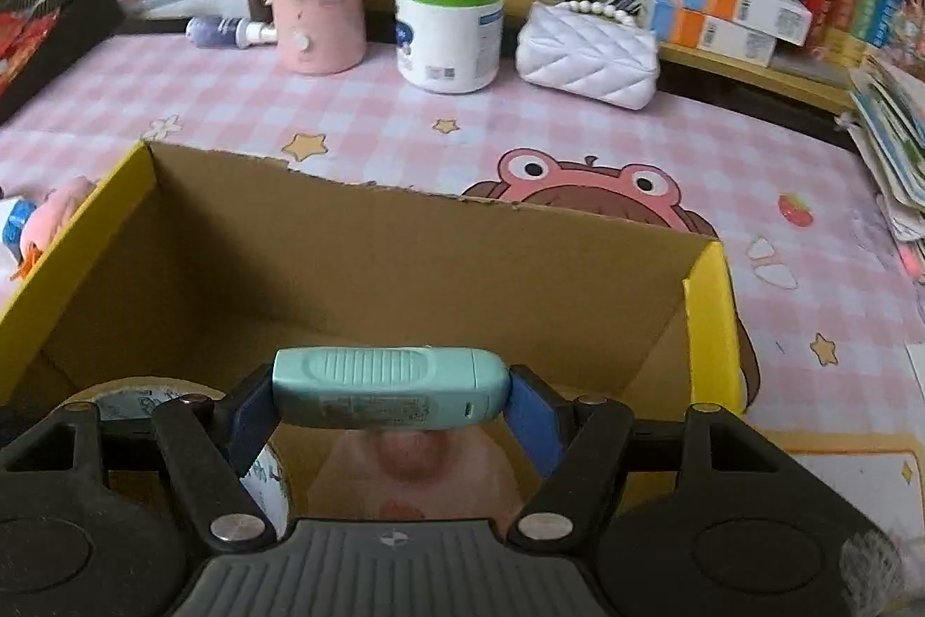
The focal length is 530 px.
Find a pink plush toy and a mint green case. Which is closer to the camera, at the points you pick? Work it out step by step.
Pink plush toy: pixel (57, 210), depth: about 27.8 cm
Mint green case: pixel (321, 387), depth: about 12.0 cm
Compare the depths: 12.0 < 27.8
Closer: mint green case
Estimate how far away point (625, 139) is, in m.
0.404
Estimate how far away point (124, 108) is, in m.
0.463
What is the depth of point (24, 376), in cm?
16.0
